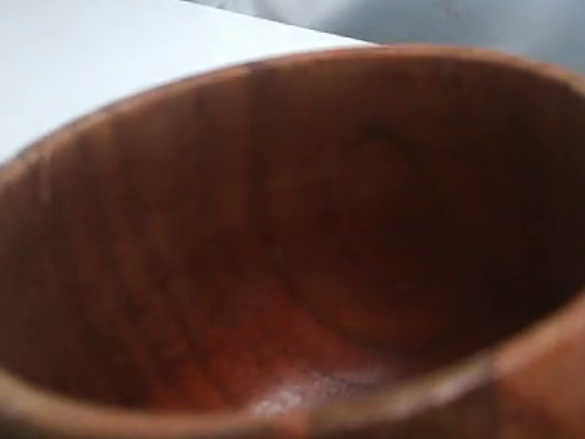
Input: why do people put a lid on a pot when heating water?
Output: The lid keeps heat and steam in, so the water boils faster.
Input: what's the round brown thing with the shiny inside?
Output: It looks like a wooden bowl.
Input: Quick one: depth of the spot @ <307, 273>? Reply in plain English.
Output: Roughly 115 millimetres.
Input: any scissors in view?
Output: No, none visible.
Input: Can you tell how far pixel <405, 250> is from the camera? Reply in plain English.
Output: Depth: 112 millimetres.
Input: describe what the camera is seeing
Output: A slightly blurry close-up looking into an empty brown wooden bowl, with a white surface and a grey area behind it.
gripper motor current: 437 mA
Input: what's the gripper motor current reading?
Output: The gripper motor current is 437 mA.
